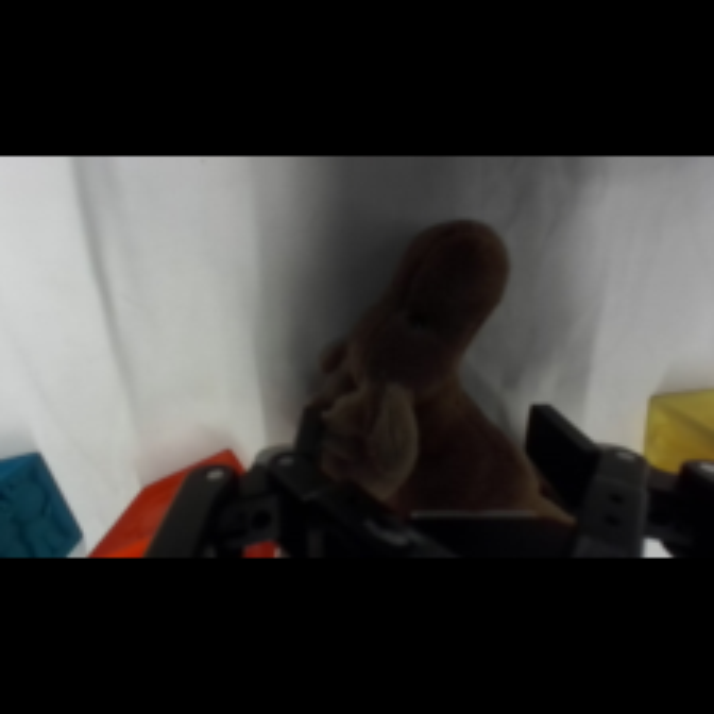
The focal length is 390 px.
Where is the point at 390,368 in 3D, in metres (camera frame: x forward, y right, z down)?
(0.138, 0.011, 0.002)

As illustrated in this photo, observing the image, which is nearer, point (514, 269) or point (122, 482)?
point (514, 269)

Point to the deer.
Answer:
(438,358)

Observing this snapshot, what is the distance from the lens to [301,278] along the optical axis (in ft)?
0.568

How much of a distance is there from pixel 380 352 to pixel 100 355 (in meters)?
0.137

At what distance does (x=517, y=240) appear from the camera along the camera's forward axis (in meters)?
0.170

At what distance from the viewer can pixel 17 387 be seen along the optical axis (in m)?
0.187

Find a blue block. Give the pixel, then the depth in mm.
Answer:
[23,502], 189 mm

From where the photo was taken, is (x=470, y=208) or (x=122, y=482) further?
(x=122, y=482)

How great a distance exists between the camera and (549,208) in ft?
0.544

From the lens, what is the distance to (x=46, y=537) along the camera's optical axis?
0.648 feet

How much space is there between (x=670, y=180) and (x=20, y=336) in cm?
29.7

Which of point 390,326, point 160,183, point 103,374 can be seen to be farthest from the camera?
point 103,374

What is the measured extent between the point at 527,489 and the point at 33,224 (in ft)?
0.757

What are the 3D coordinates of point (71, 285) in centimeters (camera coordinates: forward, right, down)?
(17.2, -12.8, -3.4)

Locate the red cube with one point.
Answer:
(151,527)

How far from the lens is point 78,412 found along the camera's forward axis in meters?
0.192

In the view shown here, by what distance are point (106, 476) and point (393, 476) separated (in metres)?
0.165

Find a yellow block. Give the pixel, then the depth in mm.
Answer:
[686,431], 178 mm

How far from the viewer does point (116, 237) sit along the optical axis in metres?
0.166

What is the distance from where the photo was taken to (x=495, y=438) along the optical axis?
154 mm
